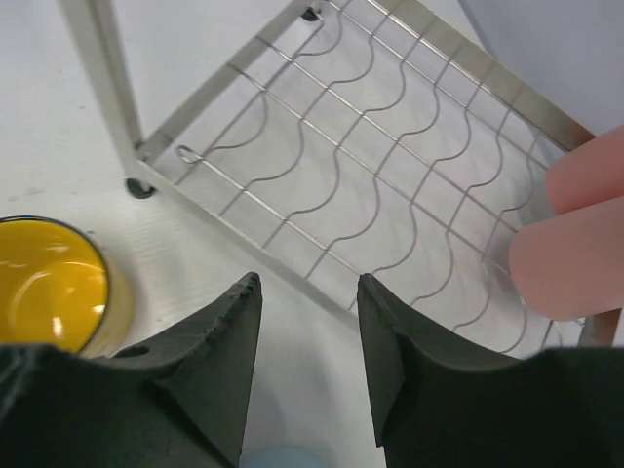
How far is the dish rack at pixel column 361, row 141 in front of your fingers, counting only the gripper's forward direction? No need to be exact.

~9 in

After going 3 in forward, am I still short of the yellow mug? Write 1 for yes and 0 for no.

0

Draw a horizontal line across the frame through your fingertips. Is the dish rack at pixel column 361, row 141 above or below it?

above

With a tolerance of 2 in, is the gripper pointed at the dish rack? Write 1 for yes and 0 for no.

0

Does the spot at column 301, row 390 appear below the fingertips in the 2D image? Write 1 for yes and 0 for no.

1

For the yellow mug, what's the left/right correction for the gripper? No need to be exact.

left by 7 in

